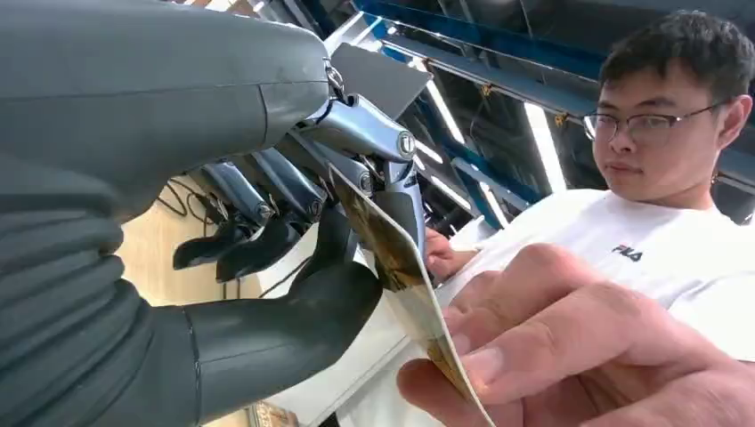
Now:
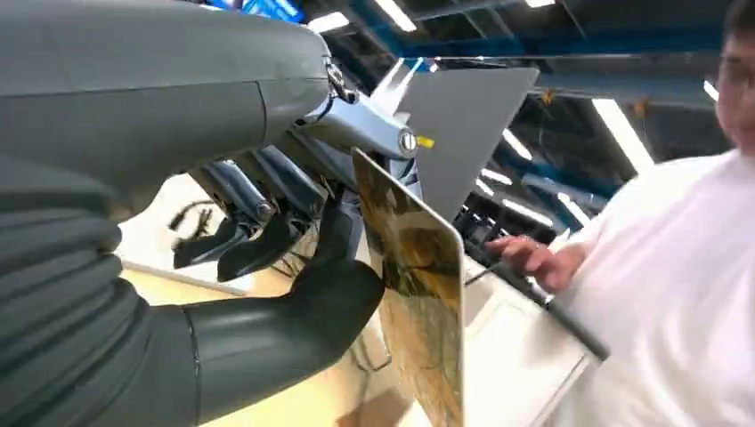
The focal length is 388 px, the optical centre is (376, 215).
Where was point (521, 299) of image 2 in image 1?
hidden
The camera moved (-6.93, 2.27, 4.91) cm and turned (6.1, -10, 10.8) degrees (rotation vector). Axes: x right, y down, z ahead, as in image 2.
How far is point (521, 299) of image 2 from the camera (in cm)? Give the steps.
Same point in image 1: hidden, so can't triangulate
Estimated depth ≈ 42.0 cm
